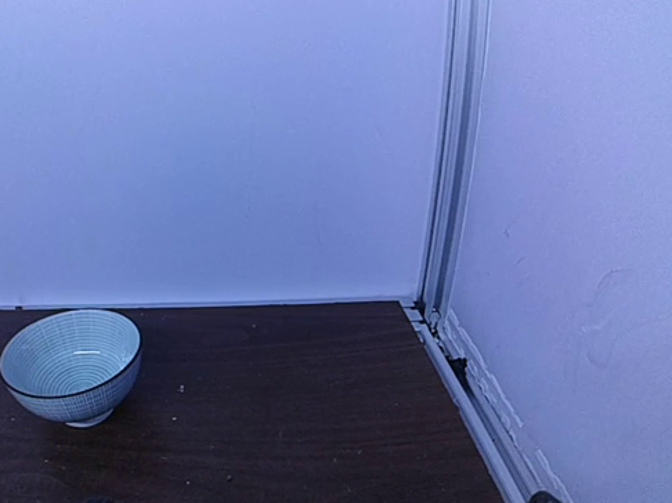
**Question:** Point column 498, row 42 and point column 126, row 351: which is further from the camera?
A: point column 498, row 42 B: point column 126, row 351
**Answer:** A

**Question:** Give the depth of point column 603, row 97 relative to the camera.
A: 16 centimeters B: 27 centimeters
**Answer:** B

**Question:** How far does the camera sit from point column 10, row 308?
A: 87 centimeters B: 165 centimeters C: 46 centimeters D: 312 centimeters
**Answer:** C

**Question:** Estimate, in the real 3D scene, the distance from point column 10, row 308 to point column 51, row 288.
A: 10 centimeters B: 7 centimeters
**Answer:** B

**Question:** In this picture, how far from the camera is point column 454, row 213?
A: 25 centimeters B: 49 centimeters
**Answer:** B

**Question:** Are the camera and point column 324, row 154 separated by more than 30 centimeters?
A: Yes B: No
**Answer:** A

